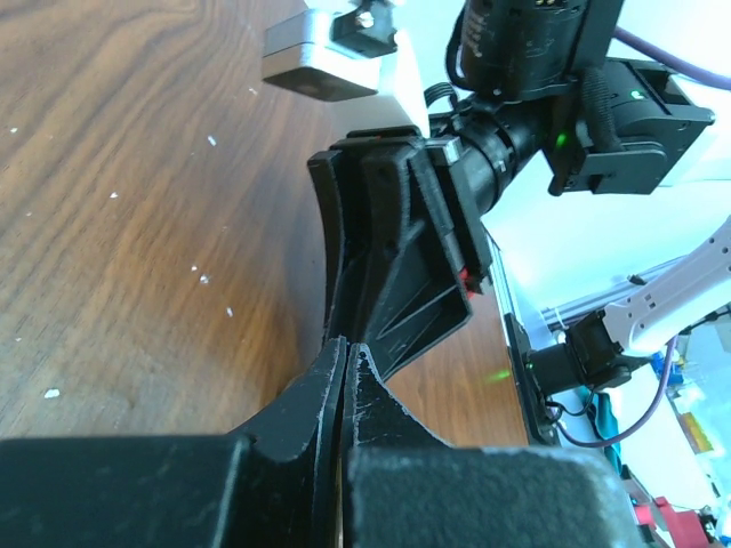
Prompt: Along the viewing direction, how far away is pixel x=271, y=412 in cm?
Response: 8.6 cm.

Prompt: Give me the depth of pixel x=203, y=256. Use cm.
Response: 21.6 cm.

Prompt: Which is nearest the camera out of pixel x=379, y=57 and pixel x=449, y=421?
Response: Pixel x=379, y=57.

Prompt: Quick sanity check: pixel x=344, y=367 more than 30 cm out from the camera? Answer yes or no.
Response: No.

